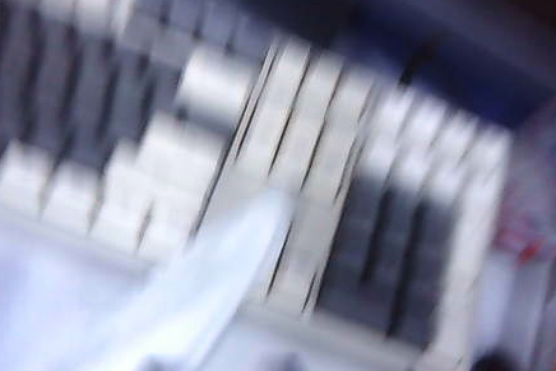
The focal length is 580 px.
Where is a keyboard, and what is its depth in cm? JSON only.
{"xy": [123, 102], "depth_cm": 29.0}
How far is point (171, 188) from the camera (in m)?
0.28
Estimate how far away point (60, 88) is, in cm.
28.5
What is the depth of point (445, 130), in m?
0.33
